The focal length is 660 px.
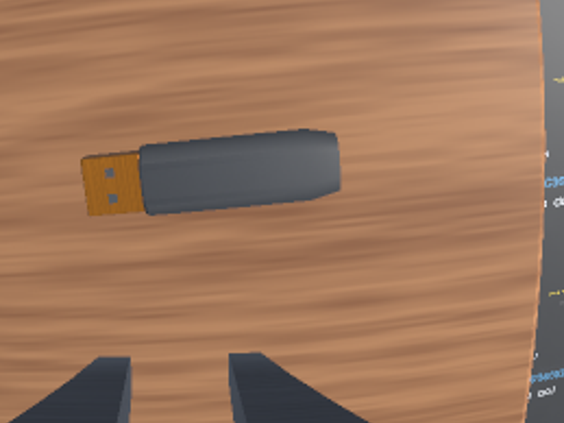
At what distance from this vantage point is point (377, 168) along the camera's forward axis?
0.139 meters

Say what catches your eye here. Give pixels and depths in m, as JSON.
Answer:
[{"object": "USB stick", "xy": [214, 173], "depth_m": 0.127}]

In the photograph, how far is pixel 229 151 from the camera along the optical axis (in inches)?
4.98

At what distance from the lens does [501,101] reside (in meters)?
0.137

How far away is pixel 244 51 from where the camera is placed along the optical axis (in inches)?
5.12

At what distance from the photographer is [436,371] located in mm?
154

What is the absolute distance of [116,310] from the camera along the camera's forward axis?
143mm

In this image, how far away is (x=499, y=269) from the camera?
0.148 meters
